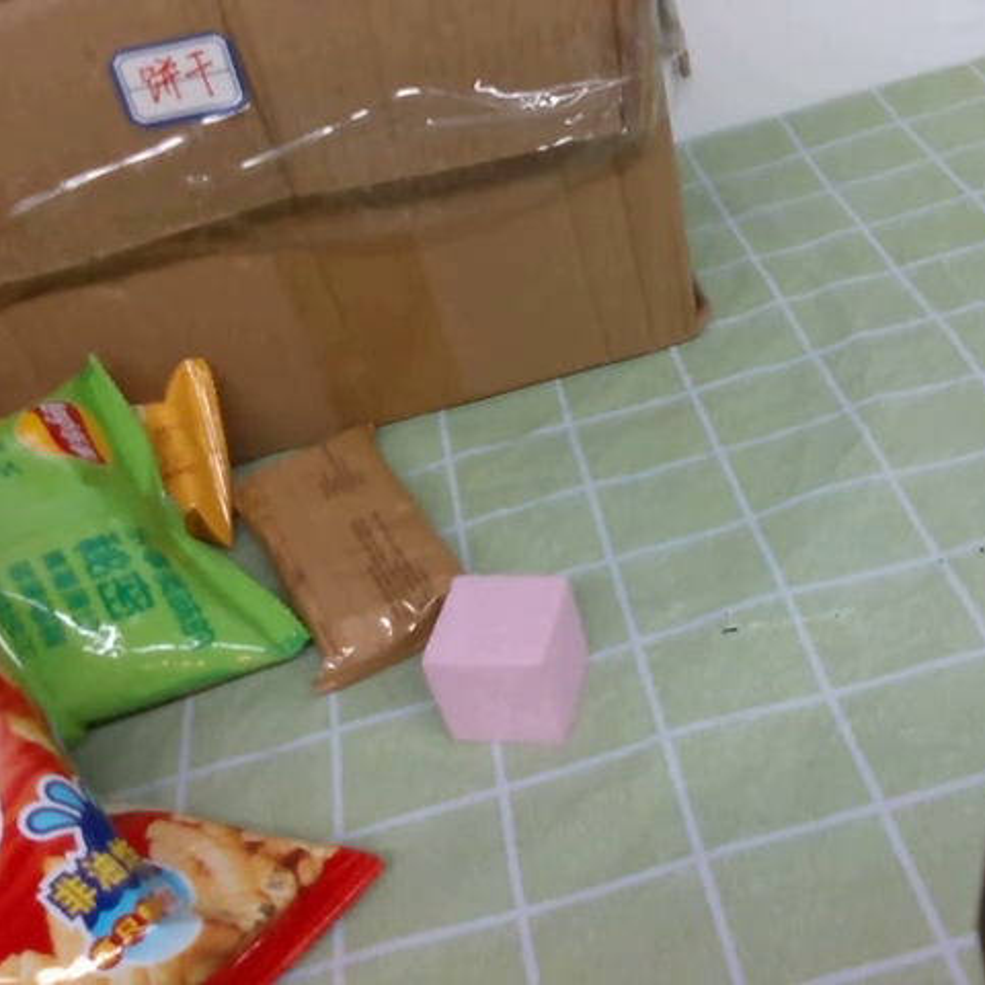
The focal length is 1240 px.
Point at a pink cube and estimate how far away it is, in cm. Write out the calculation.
Pixel: (509, 651)
Edges: (502, 740), (507, 576)
Size in pixels = √((507 - 502)² + (740 - 576)²) = 164 px
Physical size ≈ 4.9 cm
Depth = focal length · physical size / size in pixels = 1240 · 4.9 / 164 = 37.0 cm
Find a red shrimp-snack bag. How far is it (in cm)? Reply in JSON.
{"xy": [58, 891], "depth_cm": 29.3}
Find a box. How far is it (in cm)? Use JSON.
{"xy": [431, 216], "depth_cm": 45.2}
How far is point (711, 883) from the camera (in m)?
0.328
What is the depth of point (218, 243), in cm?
44.4
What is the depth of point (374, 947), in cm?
33.5
